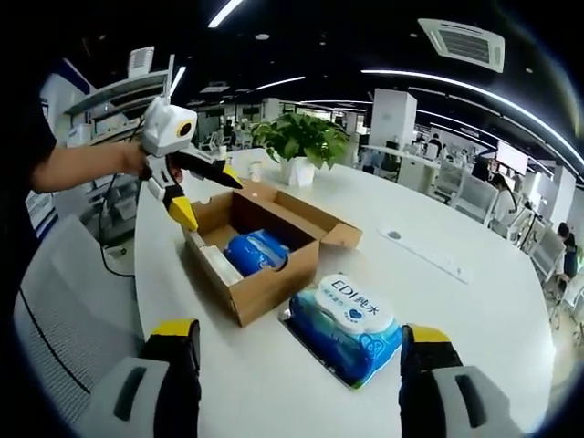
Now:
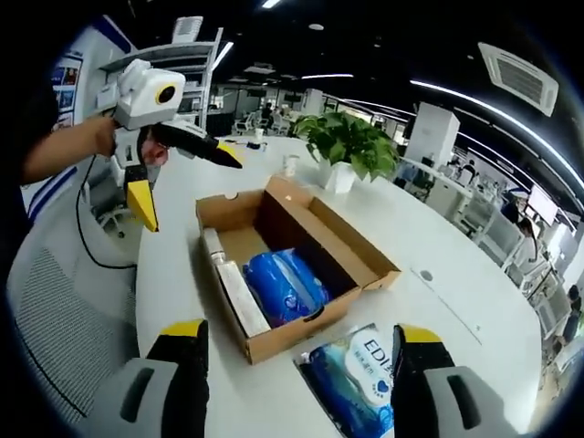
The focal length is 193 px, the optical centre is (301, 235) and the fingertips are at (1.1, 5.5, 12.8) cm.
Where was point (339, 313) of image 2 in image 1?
[308, 267]
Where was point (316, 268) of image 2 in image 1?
[282, 239]
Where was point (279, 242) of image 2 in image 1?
[252, 230]
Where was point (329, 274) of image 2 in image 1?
[294, 241]
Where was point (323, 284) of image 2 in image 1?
[290, 248]
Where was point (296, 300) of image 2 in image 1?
[267, 262]
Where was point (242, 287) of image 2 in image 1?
[223, 260]
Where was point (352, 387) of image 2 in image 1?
[327, 319]
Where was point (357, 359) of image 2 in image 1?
[326, 295]
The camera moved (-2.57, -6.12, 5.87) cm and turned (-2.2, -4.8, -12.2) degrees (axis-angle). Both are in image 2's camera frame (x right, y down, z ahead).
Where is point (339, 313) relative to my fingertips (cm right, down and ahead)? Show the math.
Same point in image 1: (308, 267)
Lens distortion: too large to triangulate
Depth by eye ≈ 23.9 cm
Right of the camera ≈ 5.2 cm
Down from the camera ≈ 10.4 cm
Offset = (right, down, depth) - fingertips = (5.2, 10.4, 23.9) - (1.1, 5.5, 12.8) = (4.1, 4.9, 11.1) cm
If I closed now, would that point be between the fingertips? no
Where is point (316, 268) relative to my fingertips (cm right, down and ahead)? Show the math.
Same point in image 1: (282, 239)
Lens distortion: small
Without the rotation = (282, 239) rotated by (2.2, 4.8, 12.2) degrees = (298, 229)
Disparity in y = 229 - 268 = -39 px
Pixels from centre = 229 - 235 = -6 px
Depth = (focal length * move down - pixels from centre * move ahead) / disparity = (193 * (-6.12) - (-6) * 5.87) / (-39) = (-1181.16 - (-35.22)) / (-39) = -1145.94 / (-39) = 29.4 cm
Right of the camera = (x - centre x) * depth / focal length = (316 - 301) * 29.4 / 193 = 2.3 cm
Down from the camera = (y - centre y) * depth / focal length = (268 - 235) * 29.4 / 193 = 5.0 cm
Offset = (right, down, depth) - fingertips = (2.3, 5.0, 29.4) - (1.1, 5.5, 12.8) = (1.2, -0.5, 16.6) cm
If I closed now, would that point be between the fingertips? no
